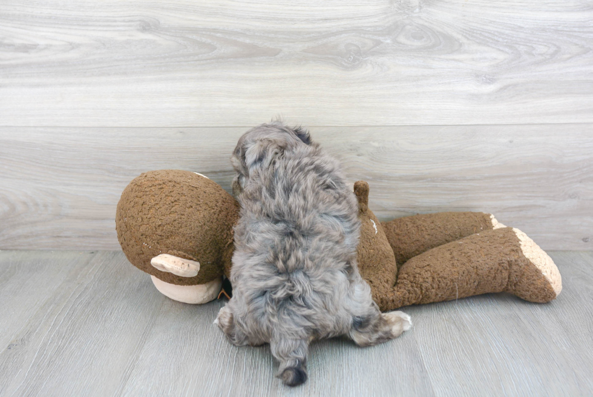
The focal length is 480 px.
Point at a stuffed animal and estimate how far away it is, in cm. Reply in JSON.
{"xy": [388, 251], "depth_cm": 68.7}
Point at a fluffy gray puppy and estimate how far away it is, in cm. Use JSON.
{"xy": [298, 253], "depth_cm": 55.3}
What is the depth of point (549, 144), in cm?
75.8
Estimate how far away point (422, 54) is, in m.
0.717
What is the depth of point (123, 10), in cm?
70.6
